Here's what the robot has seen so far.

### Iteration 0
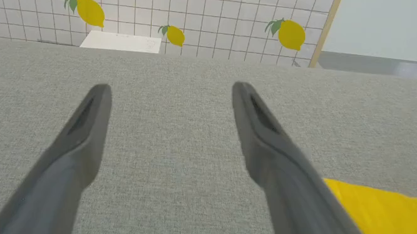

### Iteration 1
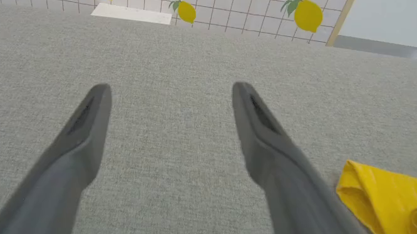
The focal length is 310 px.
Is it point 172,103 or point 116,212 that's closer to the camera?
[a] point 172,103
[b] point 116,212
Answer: [b]
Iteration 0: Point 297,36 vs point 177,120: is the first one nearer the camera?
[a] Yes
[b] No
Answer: [b]
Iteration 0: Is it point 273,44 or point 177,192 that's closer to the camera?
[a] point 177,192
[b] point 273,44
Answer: [a]
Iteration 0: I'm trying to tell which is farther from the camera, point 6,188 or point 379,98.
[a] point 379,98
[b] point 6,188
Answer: [a]
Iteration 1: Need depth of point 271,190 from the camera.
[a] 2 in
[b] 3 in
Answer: [b]
